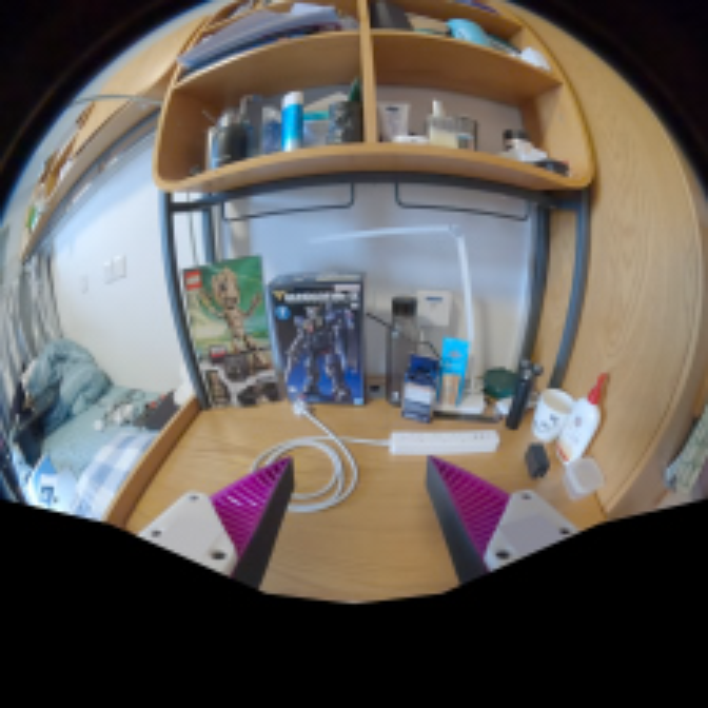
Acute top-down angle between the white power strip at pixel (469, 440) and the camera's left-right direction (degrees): 5
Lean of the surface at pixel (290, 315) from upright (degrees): 3
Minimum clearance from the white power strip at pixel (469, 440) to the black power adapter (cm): 5.9
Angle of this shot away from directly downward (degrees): 63
